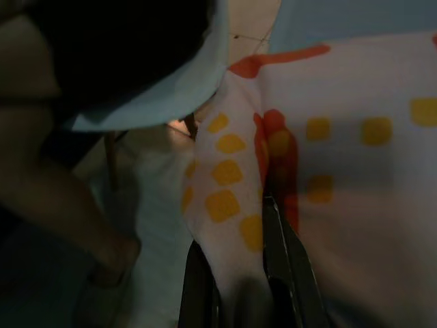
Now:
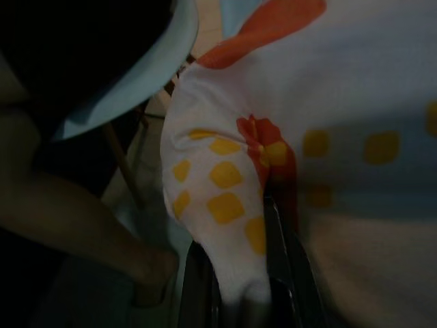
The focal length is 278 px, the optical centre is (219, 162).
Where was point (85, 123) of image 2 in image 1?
[98, 123]
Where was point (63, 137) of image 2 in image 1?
[72, 128]
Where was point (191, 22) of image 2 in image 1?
[219, 61]
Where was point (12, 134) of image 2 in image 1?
[33, 125]
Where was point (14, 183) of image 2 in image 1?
[22, 168]
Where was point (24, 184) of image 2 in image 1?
[30, 170]
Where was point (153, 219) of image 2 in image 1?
[124, 204]
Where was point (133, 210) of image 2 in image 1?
[105, 189]
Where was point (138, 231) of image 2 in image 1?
[107, 212]
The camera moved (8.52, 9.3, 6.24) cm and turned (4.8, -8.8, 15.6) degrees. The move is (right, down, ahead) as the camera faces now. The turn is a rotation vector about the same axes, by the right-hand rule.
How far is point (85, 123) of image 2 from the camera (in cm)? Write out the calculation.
In image 1: (98, 123)
Lens distortion: small
Corrected for the turn = (98, 123) rotated by (-4.8, 8.8, -15.6) degrees = (143, 174)
Parallax in x = 143 - 85 = 58 px
Pixels from centre = 143 - 219 = -76 px
Depth = (focal length * move right - pixels from centre * move ahead) / parallax = (278 * 8.52 - (-76) * 6.24) / 58 = (2368.56 - (-474.24)) / 58 = 2842.8 / 58 = 49.0 cm
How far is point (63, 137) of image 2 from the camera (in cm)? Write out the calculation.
In image 1: (72, 128)
Lens distortion: small
Corrected for the turn = (72, 128) rotated by (-4.8, 8.8, -15.6) degrees = (122, 185)
Parallax in x = 122 - 63 = 59 px
Pixels from centre = 122 - 219 = -97 px
Depth = (focal length * move right - pixels from centre * move ahead) / parallax = (278 * 8.52 - (-97) * 6.24) / 59 = (2368.56 - (-605.28)) / 59 = 2973.84 / 59 = 50.4 cm
